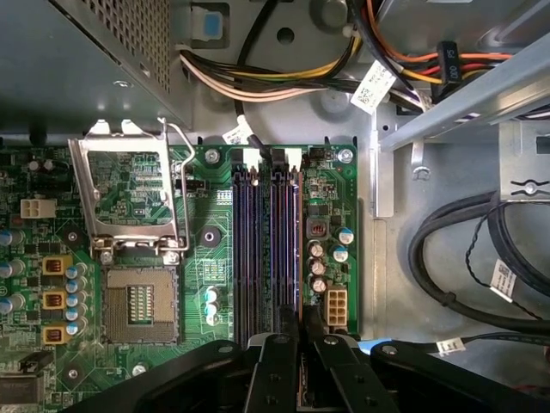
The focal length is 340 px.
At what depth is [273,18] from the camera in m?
0.193

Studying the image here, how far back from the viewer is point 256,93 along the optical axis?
184 millimetres

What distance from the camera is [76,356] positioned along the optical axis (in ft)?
0.600

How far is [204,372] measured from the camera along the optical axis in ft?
0.305

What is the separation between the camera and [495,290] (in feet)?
0.605

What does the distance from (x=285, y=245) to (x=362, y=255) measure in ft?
0.164

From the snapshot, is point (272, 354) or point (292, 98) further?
point (292, 98)

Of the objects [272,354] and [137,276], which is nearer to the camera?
[272,354]

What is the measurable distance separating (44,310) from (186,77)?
14.8 centimetres

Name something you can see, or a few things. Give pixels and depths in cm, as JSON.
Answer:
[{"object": "open processor socket", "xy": [142, 302], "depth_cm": 18.2}, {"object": "white connector", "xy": [334, 307], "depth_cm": 17.4}, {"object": "capacitors", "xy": [318, 268], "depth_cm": 17.2}]

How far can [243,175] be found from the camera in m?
0.171

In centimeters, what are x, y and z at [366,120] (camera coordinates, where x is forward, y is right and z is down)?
(19.4, 5.2, -5.2)

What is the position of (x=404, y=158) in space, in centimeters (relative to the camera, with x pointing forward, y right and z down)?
(19.7, 7.5, -3.0)

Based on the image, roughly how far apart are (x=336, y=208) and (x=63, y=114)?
0.139 metres

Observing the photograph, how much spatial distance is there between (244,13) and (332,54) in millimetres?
55

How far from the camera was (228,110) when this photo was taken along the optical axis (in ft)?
0.631

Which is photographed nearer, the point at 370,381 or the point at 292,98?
the point at 370,381

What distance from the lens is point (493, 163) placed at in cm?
19.5
